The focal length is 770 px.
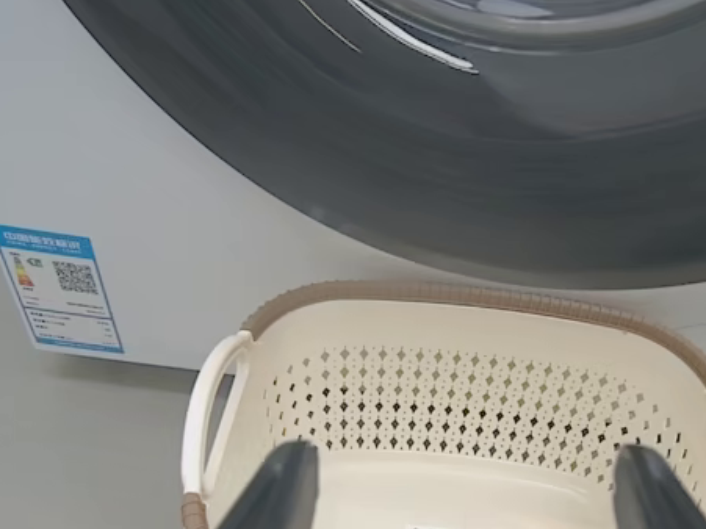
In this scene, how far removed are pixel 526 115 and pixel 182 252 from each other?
24.4 centimetres

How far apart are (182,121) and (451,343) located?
0.210 m

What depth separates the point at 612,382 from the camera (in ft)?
1.556

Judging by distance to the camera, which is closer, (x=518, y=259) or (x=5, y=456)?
(x=518, y=259)

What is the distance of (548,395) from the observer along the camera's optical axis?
0.498 meters

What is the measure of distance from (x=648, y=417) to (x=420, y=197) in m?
0.213

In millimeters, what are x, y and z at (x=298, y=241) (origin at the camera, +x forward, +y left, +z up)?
(478, 32, 13)

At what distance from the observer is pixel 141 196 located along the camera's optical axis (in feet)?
1.572

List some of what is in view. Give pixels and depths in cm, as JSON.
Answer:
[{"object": "basket", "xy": [467, 396], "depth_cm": 51.3}]

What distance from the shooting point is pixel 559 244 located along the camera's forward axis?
1.290 ft

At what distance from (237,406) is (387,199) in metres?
0.141

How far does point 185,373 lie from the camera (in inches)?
24.21

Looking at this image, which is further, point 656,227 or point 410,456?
point 410,456

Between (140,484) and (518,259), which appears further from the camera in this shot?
(140,484)

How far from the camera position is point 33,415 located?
58.6 centimetres

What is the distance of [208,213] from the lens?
1.565 feet

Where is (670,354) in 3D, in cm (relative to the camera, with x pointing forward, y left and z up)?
(43.8, -19.3, -5.4)

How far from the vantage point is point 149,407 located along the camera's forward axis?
0.590m
